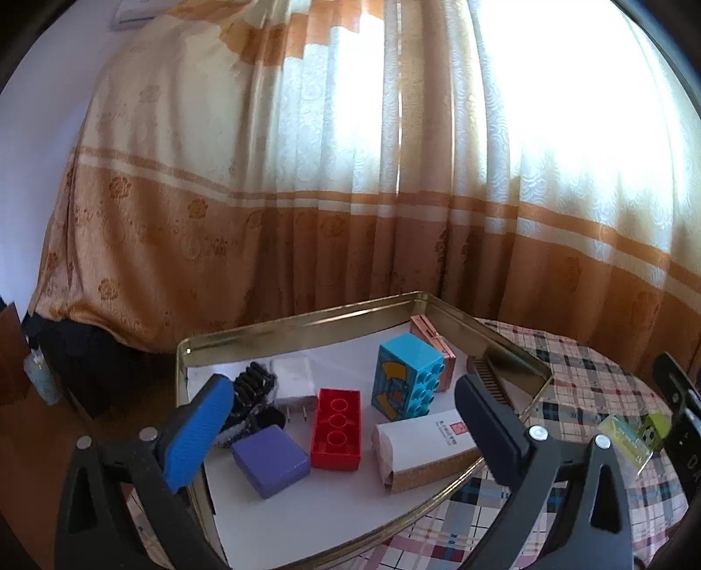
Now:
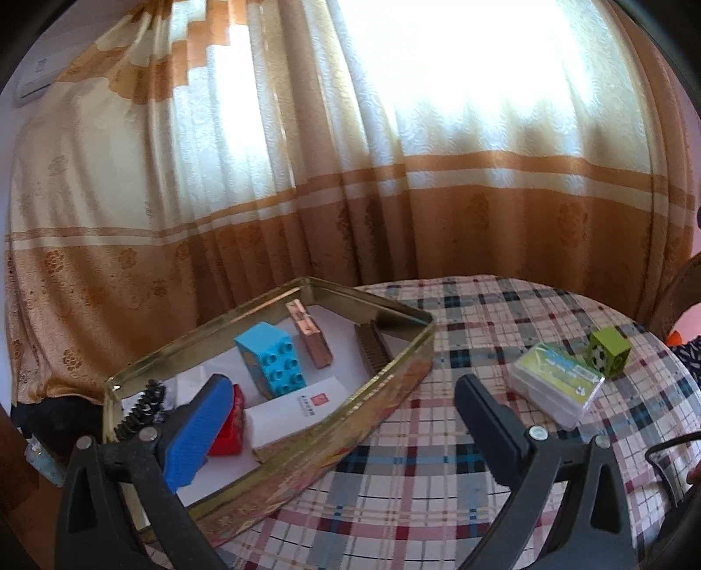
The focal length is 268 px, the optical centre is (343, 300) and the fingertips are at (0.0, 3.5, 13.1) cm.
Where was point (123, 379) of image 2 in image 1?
[198, 346]
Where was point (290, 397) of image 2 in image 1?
[428, 421]
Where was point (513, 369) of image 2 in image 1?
[593, 431]
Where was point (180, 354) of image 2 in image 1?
[272, 335]
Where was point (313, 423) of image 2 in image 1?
[455, 453]
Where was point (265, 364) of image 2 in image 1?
[418, 382]
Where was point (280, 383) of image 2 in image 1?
[416, 403]
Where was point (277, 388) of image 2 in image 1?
[411, 407]
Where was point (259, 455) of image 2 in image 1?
[393, 479]
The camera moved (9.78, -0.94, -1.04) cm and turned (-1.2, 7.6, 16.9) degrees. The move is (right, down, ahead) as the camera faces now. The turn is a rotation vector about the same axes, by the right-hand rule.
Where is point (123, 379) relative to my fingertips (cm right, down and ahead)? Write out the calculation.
In image 1: (198, 346)
Lens distortion: too large to triangulate
Estimated depth ≈ 20.6 cm
Right of the camera ≈ -23.5 cm
Down from the camera ≈ 8.5 cm
Offset = (right, down, depth) − fingertips = (-23.5, 8.5, 20.6) − (0.0, 3.5, 13.1) = (-23.5, 5.0, 7.5) cm
Is that point where the fingertips would close? no
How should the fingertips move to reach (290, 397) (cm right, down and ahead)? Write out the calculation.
In image 1: (428, 421)
Lens distortion: too large to triangulate
Estimated depth ≈ 18.8 cm
Right of the camera ≈ -3.9 cm
Down from the camera ≈ 7.3 cm
Offset = (right, down, depth) − fingertips = (-3.9, 7.3, 18.8) − (0.0, 3.5, 13.1) = (-3.9, 3.8, 5.7) cm
Is that point where the fingertips would close? no
